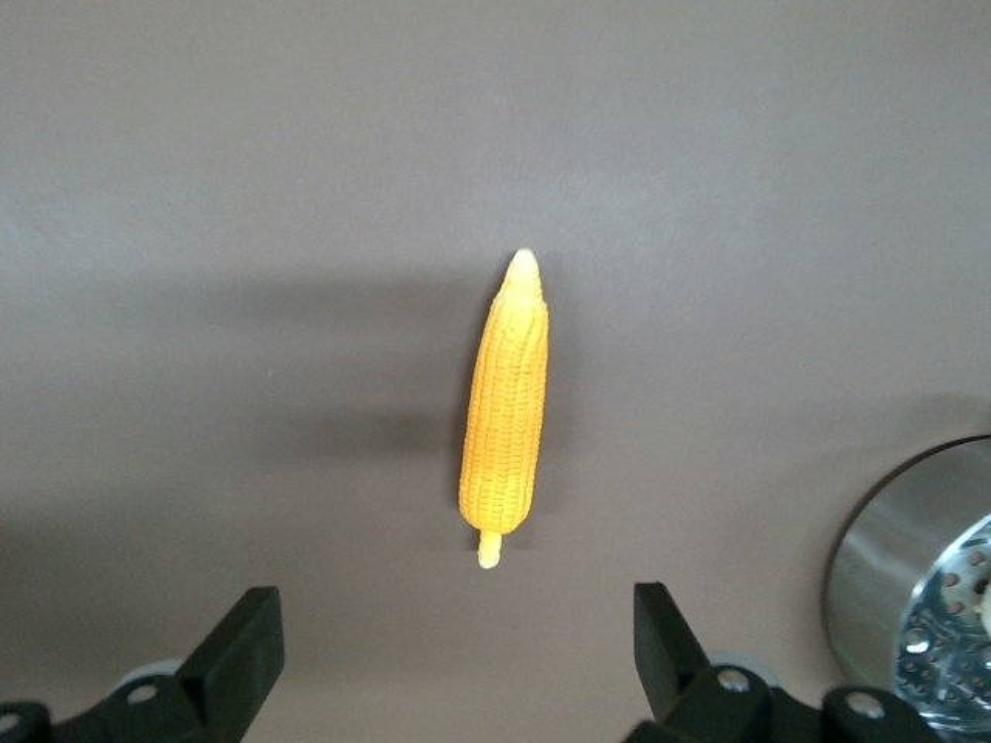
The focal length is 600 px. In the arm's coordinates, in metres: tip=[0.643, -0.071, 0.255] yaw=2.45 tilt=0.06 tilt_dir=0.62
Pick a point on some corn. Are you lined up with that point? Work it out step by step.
Corn: pixel (505, 410)
Where the gripper would land: (483, 410)
Error right in the image: about 0.014 m
Error up in the image: about 0.000 m
Image right, in the arm's axes = (cos(yaw), sin(yaw)) = (cos(2.45), sin(2.45)) = (-0.770, 0.638)
Image up, in the arm's axes = (-sin(yaw), cos(yaw)) = (-0.638, -0.770)
Move = error right * image right + error up * image up = 0.014 * (-0.770, 0.638) + 0.000 * (-0.638, -0.770) = (-0.011, 0.009) m
Goal = tip + move = (0.643, -0.071) + (-0.011, 0.009) = (0.632, -0.062) m
Length of the move = sqrt((-0.011)^2 + 0.009^2) = 0.014 m
Lined up (within 0.02 m)? 0.014 < 0.02, so yes
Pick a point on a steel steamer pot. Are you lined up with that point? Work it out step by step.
Steel steamer pot: pixel (912, 575)
Where the gripper would land: (483, 410)
Error right in the image: about 0.257 m
Error up in the image: about -0.096 m
Image right, in the arm's axes = (cos(yaw), sin(yaw)) = (cos(2.45), sin(2.45)) = (-0.770, 0.638)
Image up, in the arm's axes = (-sin(yaw), cos(yaw)) = (-0.638, -0.770)
Move = error right * image right + error up * image up = 0.257 * (-0.770, 0.638) + (-0.096) * (-0.638, -0.770) = (-0.137, 0.238) m
Goal = tip + move = (0.643, -0.071) + (-0.137, 0.238) = (0.506, 0.167) m
Length of the move = sqrt((-0.137)^2 + 0.238^2) = 0.275 m
Lined up (within 0.02 m)? 0.275 >= 0.02, so no
